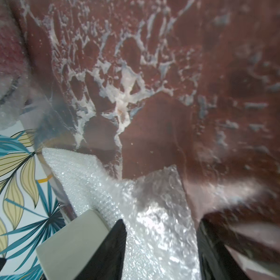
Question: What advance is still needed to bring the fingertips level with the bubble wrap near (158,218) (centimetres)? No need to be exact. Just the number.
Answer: 2

